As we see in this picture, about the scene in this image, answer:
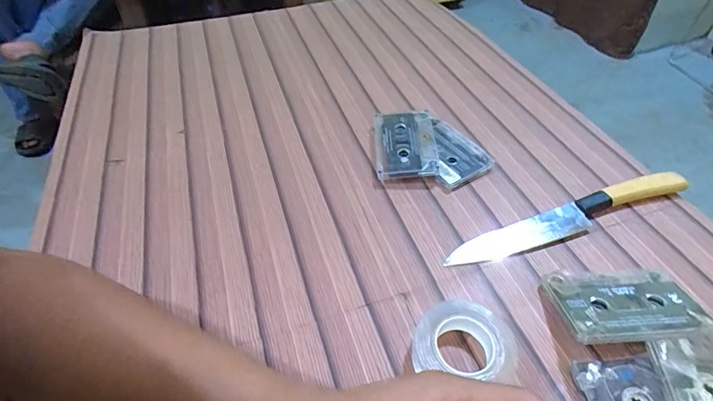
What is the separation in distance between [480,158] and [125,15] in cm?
140.9

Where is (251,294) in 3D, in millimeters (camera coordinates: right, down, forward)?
(-87, 78, 333)

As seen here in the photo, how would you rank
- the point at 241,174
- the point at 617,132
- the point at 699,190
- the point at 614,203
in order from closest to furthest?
the point at 614,203, the point at 241,174, the point at 699,190, the point at 617,132

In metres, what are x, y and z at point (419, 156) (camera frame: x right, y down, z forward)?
(0.067, -0.046, 0.423)

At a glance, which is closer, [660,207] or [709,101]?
[660,207]

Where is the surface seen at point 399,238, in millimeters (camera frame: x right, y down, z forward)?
(39, 35, 367)

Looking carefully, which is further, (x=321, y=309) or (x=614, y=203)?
(x=614, y=203)

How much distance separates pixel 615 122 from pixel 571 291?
5.651ft

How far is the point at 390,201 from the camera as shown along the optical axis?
400 millimetres

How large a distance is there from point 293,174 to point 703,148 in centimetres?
188.4

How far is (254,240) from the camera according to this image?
0.370 meters

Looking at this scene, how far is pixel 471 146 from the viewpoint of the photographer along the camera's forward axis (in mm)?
436

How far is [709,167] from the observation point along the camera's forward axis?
1.512 metres

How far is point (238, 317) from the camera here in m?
0.319

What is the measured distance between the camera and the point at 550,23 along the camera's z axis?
2.387m

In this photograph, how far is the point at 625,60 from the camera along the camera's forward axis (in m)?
2.149

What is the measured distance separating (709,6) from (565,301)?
2.508 meters

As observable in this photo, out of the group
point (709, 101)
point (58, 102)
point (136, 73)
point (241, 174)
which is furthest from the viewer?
point (709, 101)

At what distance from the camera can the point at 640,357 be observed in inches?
11.14

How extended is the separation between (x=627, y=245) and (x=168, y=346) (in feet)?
1.230

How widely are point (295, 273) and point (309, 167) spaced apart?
0.410ft

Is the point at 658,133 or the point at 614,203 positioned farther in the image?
the point at 658,133

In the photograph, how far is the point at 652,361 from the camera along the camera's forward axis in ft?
0.907
